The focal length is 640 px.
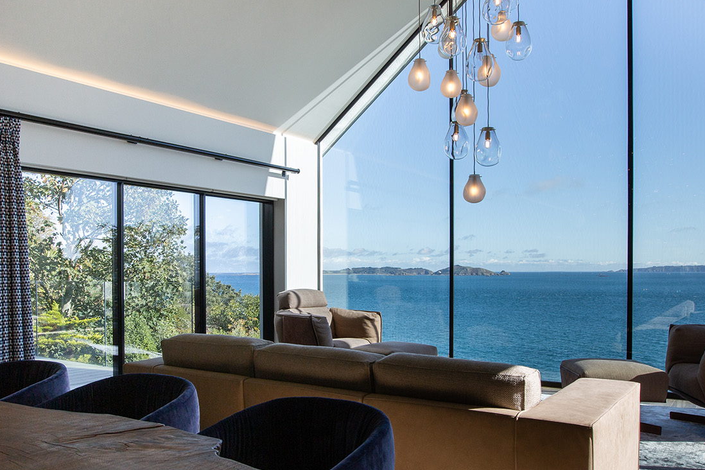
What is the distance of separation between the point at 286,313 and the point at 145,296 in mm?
1253

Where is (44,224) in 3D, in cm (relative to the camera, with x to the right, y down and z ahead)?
(-233, -8, 470)

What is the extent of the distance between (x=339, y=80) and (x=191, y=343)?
424cm

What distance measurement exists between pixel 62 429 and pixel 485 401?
1.68 meters

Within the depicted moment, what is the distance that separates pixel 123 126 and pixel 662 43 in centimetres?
473

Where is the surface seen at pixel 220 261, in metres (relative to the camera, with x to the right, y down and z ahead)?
(-1.37, 0.27, 6.50)

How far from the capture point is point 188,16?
194 inches

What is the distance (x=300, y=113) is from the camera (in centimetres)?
697

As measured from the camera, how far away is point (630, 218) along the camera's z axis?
574cm

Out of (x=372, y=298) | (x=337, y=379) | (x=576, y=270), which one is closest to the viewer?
(x=337, y=379)

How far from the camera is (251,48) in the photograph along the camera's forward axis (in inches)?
223

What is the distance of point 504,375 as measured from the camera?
8.38ft

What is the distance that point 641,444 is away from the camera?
13.4ft

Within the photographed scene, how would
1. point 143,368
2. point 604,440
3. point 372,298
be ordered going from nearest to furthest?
point 604,440, point 143,368, point 372,298

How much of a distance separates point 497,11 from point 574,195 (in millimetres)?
3225

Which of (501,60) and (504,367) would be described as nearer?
(504,367)

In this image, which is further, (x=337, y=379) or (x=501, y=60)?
(x=501, y=60)

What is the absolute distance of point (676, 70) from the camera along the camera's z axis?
5.71m

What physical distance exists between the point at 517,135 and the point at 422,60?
334 centimetres

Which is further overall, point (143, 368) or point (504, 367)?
point (143, 368)

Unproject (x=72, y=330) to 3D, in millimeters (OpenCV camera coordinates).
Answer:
(-2179, 742, 4844)

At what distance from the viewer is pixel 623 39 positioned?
231 inches

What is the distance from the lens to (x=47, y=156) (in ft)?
15.2
